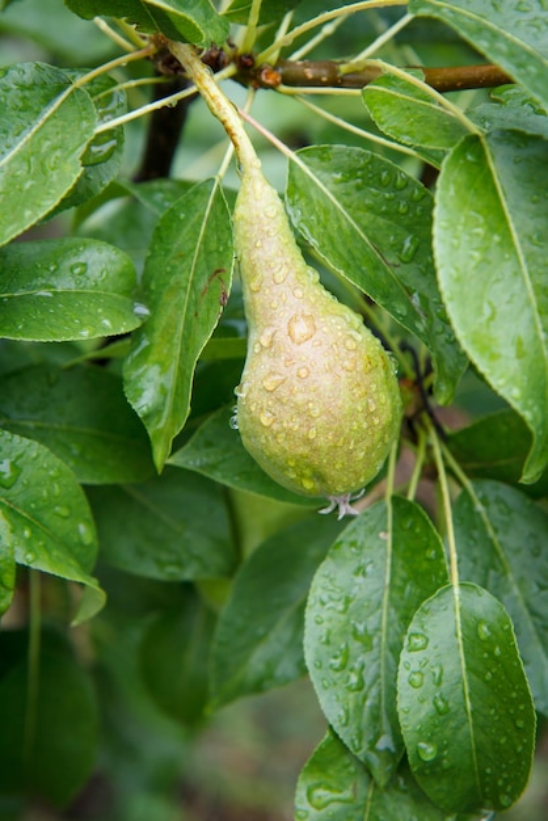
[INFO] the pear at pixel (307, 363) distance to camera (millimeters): 318
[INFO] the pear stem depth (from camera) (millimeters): 337
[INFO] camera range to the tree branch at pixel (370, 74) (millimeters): 368
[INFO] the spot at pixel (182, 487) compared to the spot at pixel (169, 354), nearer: spot at pixel (169, 354)
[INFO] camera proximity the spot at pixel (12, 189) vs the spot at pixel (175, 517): spot at pixel (12, 189)
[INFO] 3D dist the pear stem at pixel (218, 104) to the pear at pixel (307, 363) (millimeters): 67
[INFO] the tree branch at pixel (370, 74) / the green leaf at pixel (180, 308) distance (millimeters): 80
